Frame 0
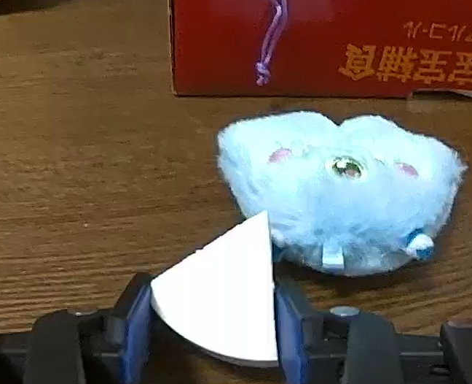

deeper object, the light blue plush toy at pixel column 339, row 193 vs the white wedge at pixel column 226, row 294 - The light blue plush toy.
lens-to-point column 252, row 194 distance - 7.3 inches.
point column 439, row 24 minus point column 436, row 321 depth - 3.2 inches.
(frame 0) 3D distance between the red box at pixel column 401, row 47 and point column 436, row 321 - 5.9 inches.
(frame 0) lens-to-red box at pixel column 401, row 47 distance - 10.6 inches.
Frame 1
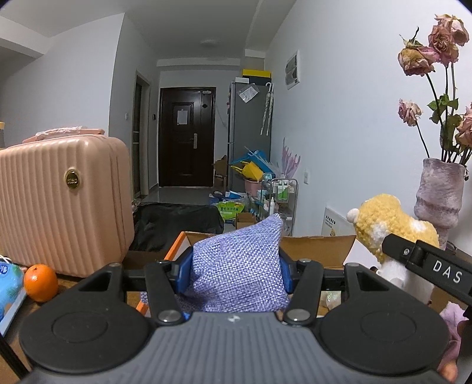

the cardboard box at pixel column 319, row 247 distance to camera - 14.9 inches.
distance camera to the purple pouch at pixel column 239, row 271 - 4.5 inches.
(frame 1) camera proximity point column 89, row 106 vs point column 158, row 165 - Point column 89, row 106.
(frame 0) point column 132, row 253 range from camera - 7.7 inches.
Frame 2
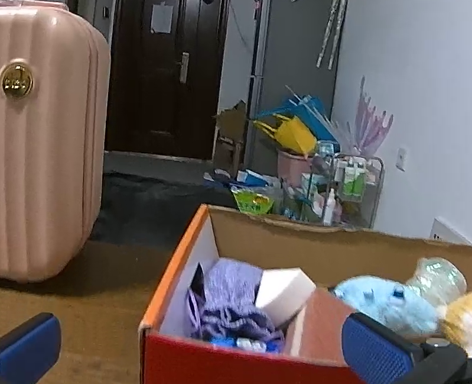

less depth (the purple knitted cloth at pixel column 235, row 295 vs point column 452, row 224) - The purple knitted cloth at pixel column 235, row 295.
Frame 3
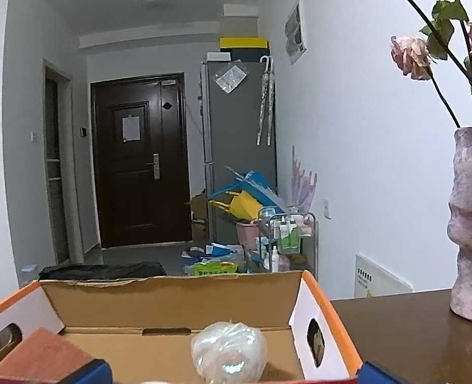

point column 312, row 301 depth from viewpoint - 13.7 inches.
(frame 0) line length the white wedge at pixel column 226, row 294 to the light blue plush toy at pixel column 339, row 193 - 2.1 inches.
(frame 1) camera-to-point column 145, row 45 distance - 111.6 inches.
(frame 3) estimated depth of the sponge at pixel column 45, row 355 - 10.1 inches.
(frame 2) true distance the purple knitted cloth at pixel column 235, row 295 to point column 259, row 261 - 5.0 inches.
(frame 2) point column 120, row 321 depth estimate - 13.0 inches.
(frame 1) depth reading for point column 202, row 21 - 91.7 inches.
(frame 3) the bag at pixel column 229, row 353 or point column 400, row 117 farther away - Point column 400, row 117.
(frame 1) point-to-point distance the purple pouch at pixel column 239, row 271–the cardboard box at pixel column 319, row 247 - 12.2 inches.
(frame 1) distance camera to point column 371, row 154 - 36.6 inches.
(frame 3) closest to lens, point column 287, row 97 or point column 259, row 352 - Point column 259, row 352.
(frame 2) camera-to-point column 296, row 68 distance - 112.2 inches.
